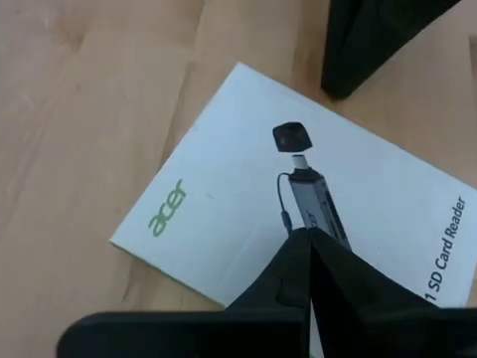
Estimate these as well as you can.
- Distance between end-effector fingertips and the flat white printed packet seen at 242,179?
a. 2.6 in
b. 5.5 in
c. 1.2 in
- c.
